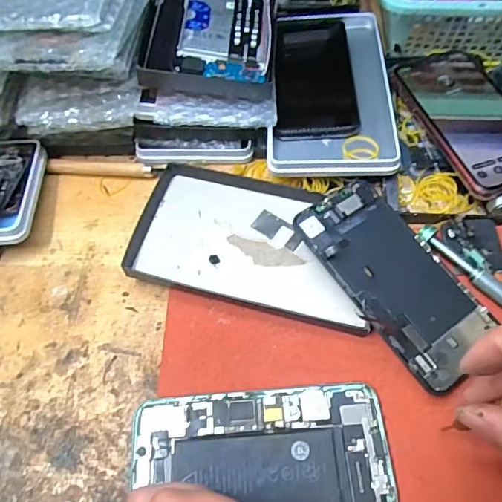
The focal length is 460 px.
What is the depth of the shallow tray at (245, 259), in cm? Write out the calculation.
Edge pixels: (121, 261), (369, 323)
Physical span ≈ 18.8 cm
Span in pixels = √((369 - 121)² + (323 - 261)²) = 256 px
Depth = focal length × physical span / span in pixels = 460 × 18.8 / 256 = 33.8 cm
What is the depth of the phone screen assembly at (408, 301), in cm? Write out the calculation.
Edge pixels: (309, 206), (461, 380)
Physical span ≈ 15.4 cm
Span in pixels = √((461 - 309)² + (380 - 206)²) = 231 px
Depth = focal length × physical span / span in pixels = 460 × 15.4 / 231 = 30.7 cm
